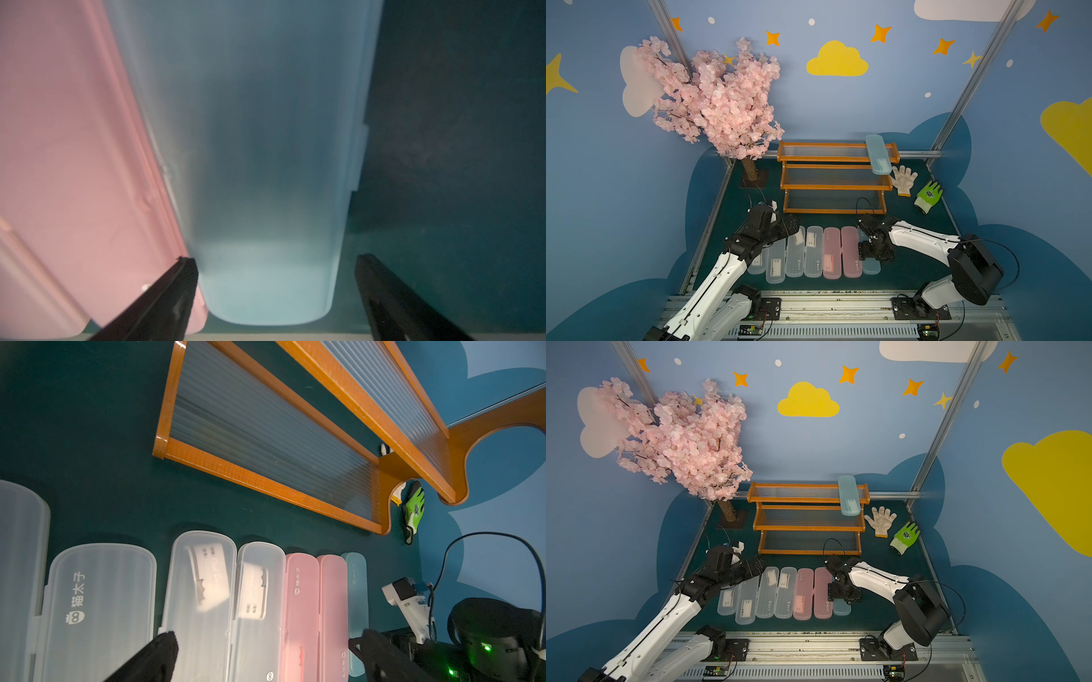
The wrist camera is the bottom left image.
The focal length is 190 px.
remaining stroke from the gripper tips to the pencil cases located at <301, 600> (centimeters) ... 14.9
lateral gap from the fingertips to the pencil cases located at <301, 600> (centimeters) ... 4.7 right
